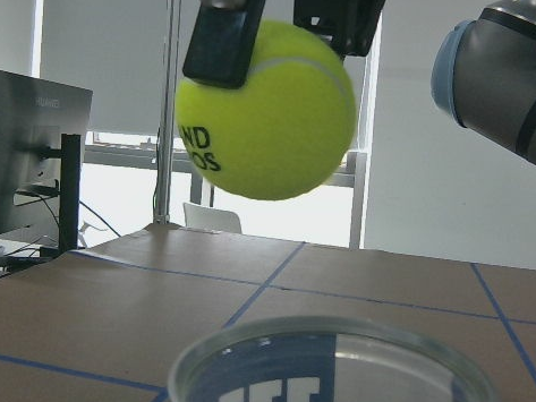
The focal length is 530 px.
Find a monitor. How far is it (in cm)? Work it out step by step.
Pixel: (20, 126)
Edges: (8, 232), (28, 76)
Size in pixels = √((28 − 8)² + (232 − 76)²) = 157 px
Physical size ≈ 31.7 cm
Distance from the camera = focal length × physical size / size in pixels = 530 × 31.7 / 157 = 107.0 cm
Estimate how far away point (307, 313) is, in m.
0.805
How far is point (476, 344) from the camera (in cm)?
73.2
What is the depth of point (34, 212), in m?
1.144
